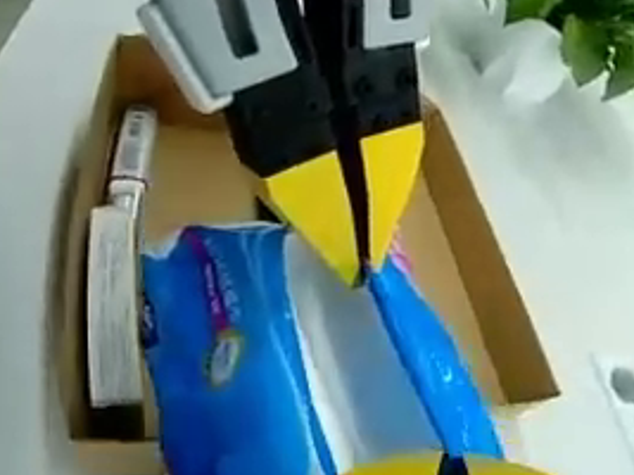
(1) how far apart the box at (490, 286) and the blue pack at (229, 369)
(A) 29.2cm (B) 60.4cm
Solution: A
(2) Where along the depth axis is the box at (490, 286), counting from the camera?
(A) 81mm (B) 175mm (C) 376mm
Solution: C
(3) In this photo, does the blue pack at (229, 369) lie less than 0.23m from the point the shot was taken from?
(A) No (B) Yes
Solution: B
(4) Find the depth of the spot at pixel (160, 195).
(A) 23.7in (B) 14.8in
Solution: B
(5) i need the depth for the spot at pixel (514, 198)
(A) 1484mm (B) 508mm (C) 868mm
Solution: B
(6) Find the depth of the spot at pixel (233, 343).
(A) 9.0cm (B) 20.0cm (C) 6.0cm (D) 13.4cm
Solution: D
